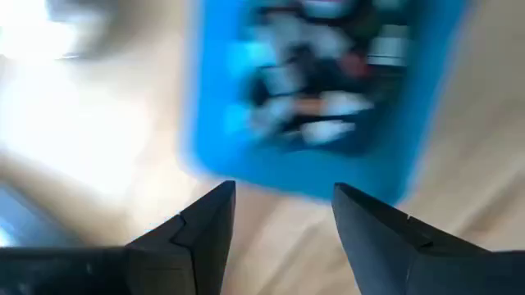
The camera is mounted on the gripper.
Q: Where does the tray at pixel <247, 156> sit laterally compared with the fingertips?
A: 22 millimetres to the left, roughly.
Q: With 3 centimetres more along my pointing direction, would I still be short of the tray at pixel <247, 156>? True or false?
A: True.
